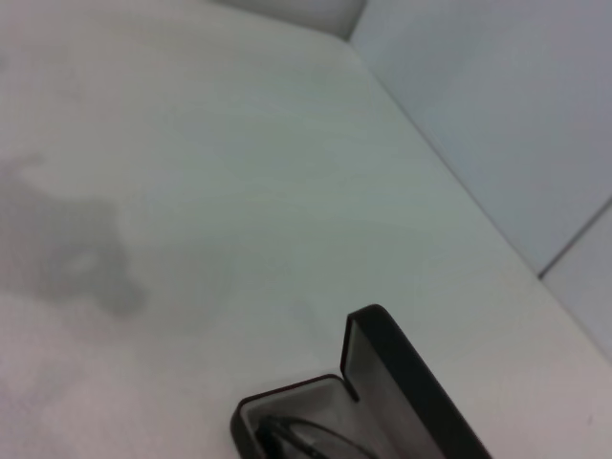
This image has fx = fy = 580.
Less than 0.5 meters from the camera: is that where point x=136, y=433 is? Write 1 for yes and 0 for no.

1

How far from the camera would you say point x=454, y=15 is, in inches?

20.7 inches

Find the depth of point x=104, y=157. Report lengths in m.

0.375 meters

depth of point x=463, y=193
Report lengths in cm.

52.0 centimeters

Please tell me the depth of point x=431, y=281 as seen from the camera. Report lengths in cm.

41.8 centimeters

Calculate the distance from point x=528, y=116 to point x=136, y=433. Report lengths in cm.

36.7 centimeters

